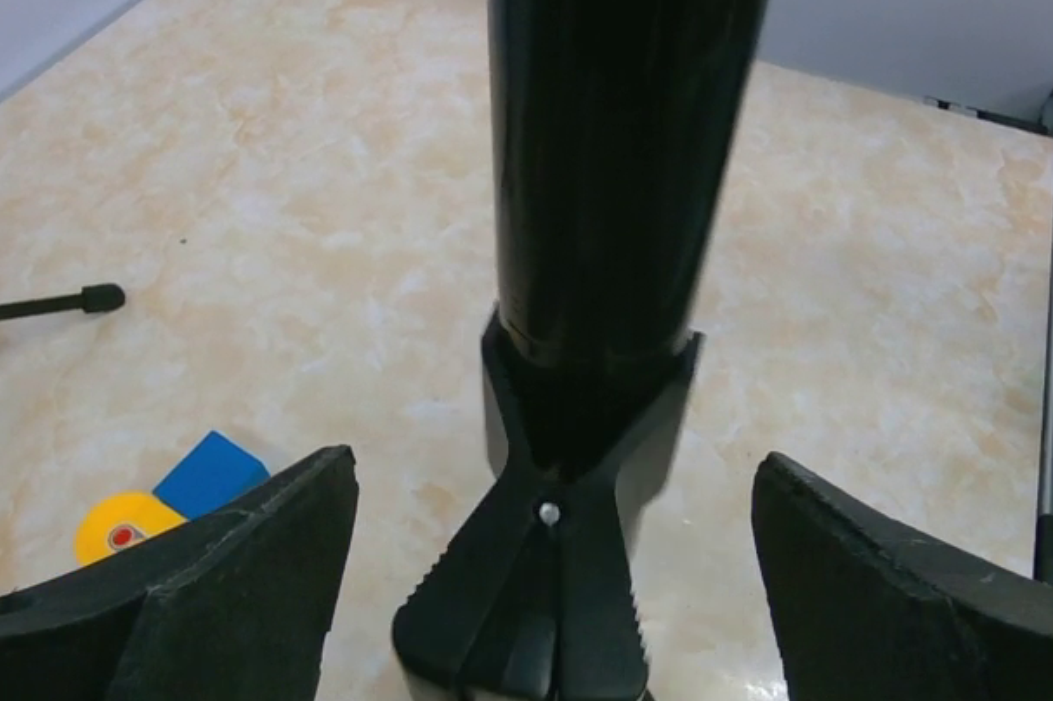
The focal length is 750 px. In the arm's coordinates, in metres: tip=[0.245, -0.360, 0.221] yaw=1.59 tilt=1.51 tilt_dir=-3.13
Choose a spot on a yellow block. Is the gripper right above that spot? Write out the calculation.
Yellow block: at (127, 517)
Spot straight below the gripper: (546, 472)
Gap right in the image ≈ -0.182 m
Gap up in the image ≈ 0.069 m (measured in the arm's xy plane; from this camera angle, the point appears below the landing spot)
Image right, in the arm's axes = (cos(yaw), sin(yaw)) = (cos(1.59), sin(1.59)) = (-0.019, 1.000)
Image up, in the arm's axes = (-sin(yaw), cos(yaw)) = (-1.000, -0.019)
Move = gap right × image right + gap up × image up = -0.182 × (-0.019, 1.000) + 0.069 × (-1.000, -0.019) = (-0.066, -0.183) m
New position = tip + move = (0.245, -0.360) + (-0.066, -0.183) = (0.179, -0.543) m
Length of the move = √((-0.066)² + (-0.183)²) = 0.195 m
Lined up (within 0.02 m)? 0.195 ≥ 0.02, so no
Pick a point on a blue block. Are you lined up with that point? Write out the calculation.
Blue block: at (219, 471)
Spot straight below the gripper: (546, 472)
Gap right in the image ≈ -0.147 m
Gap up in the image ≈ 0.092 m
Image right, in the arm's axes = (cos(yaw), sin(yaw)) = (cos(1.59), sin(1.59)) = (-0.019, 1.000)
Image up, in the arm's axes = (-sin(yaw), cos(yaw)) = (-1.000, -0.019)
Move = gap right × image right + gap up × image up = -0.147 × (-0.019, 1.000) + 0.092 × (-1.000, -0.019) = (-0.089, -0.149) m
New position = tip + move = (0.245, -0.360) + (-0.089, -0.149) = (0.156, -0.509) m
Length of the move = √((-0.089)² + (-0.149)²) = 0.174 m
Lined up (within 0.02 m)? 0.174 ≥ 0.02, so no
